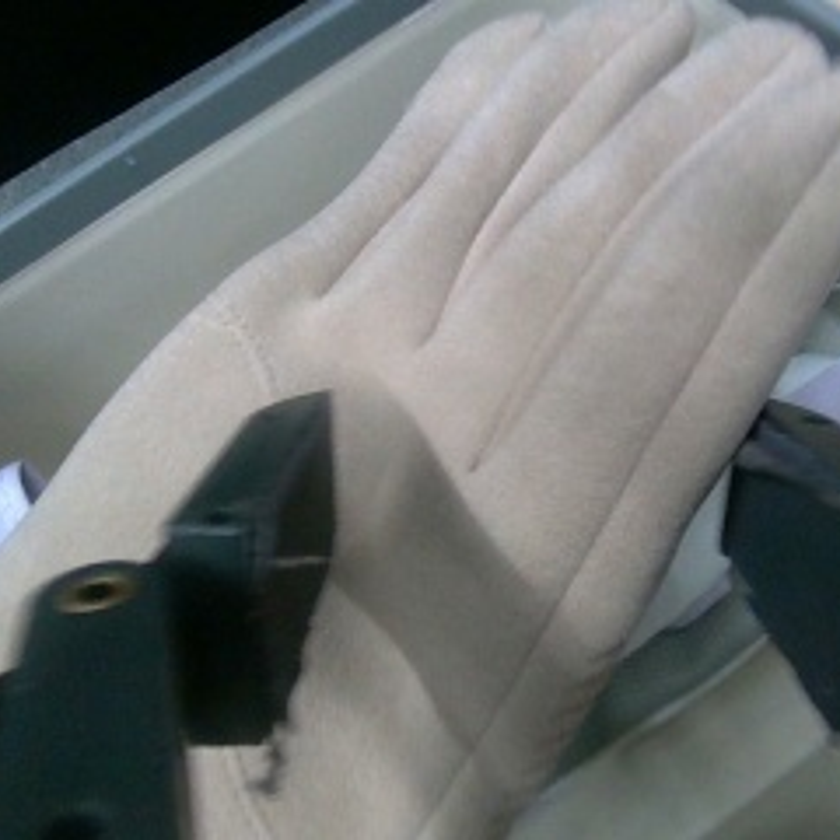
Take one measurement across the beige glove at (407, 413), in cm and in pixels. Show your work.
True size ~ 6.7 cm
Opposite edges: (231, 281), (648, 594)
Size in pixels = sqrt((648 - 231)**2 + (594 - 281)**2) = 521 px
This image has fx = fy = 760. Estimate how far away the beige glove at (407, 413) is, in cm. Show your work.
Distance from the camera = focal length * true size / size in pixels = 760 * 6.7 / 521 = 9.8 cm
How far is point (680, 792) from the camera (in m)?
0.169
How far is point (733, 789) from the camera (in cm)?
16.8
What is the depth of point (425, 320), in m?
0.100
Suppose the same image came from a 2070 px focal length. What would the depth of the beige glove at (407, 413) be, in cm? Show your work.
Distance from the camera = focal length * true size / size in pixels = 2070 * 6.7 / 521 = 26.6 cm
